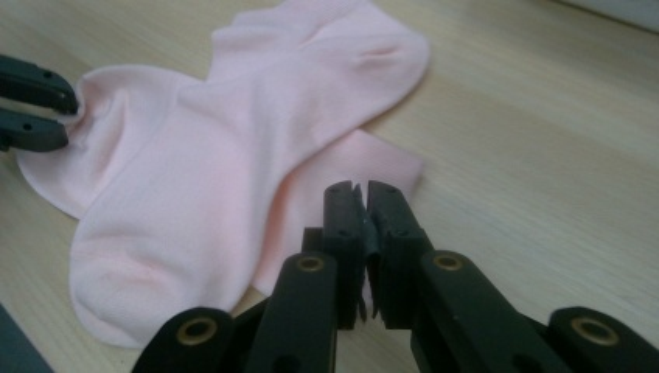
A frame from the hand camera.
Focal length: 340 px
The point at (477, 246) is how far from the camera (cm)? Roughly is fine.
approximately 12 centimetres
From where this photo was taken, how far away is the point at (184, 285) (cm)? Roughly is fine.
approximately 10 centimetres
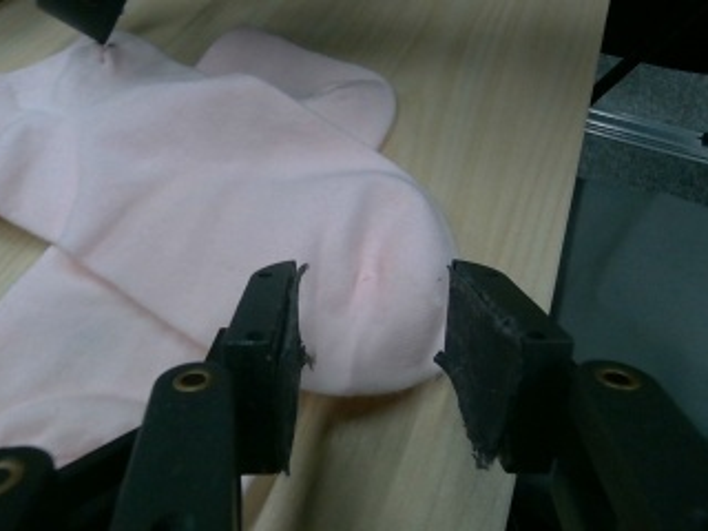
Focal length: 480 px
The point at (549, 25) is how far from the camera (cm)? Roughly is fine.
approximately 22 centimetres
From where this photo was taken, how far away is the point at (178, 341) (cm)? Roughly is fine.
approximately 11 centimetres
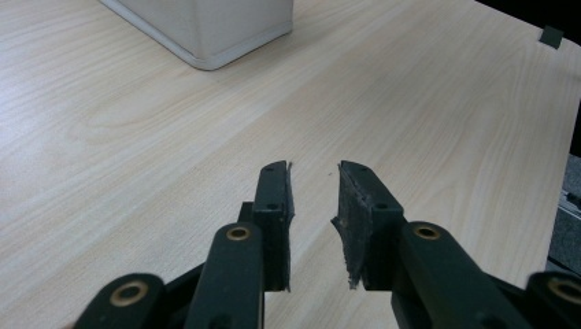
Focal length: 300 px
The point at (478, 169) is how far from the camera (cm)? Roughly is fine.
approximately 21 centimetres
From where this photo was taken, how far away is the point at (473, 161) (cm)? Roughly is fine.
approximately 21 centimetres
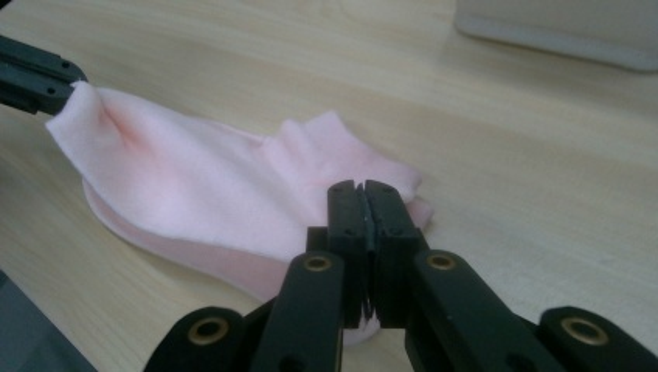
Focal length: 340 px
The point at (359, 110) is how far from the camera (cm)? Roughly is fine.
approximately 19 centimetres
From where this photo was taken, how far away is the point at (429, 237) (cm)? Roughly is fine.
approximately 15 centimetres
